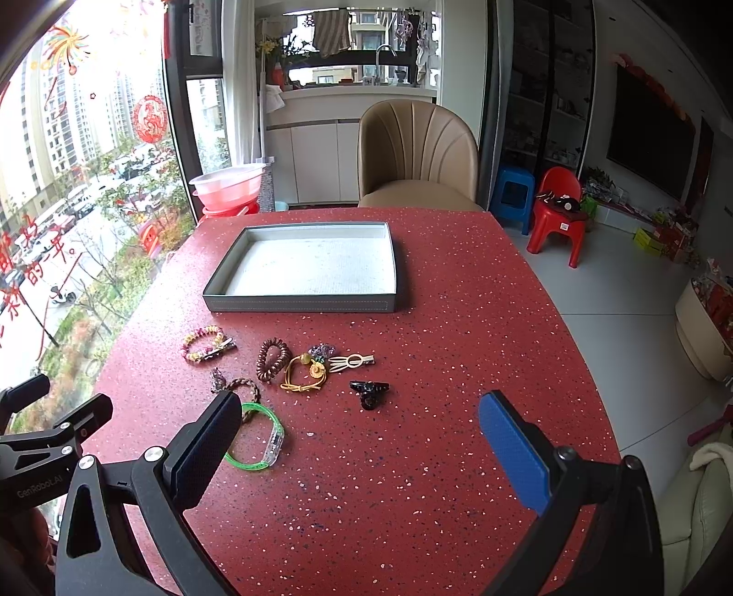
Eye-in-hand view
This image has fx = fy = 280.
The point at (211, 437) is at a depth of 7.9 centimetres.
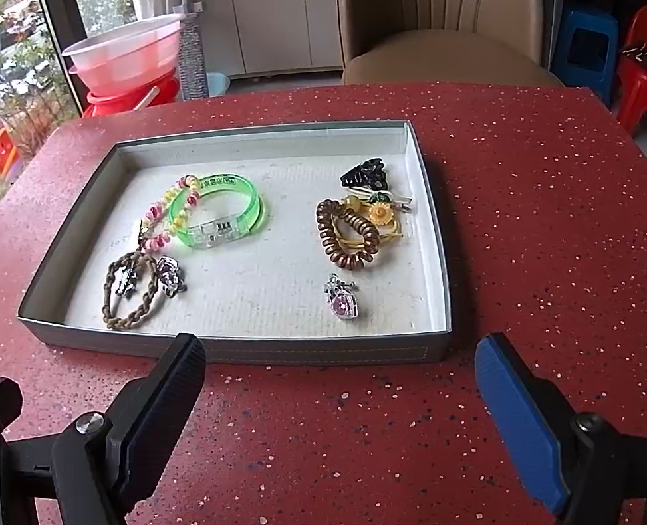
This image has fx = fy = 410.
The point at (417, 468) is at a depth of 20.1 centimetres.
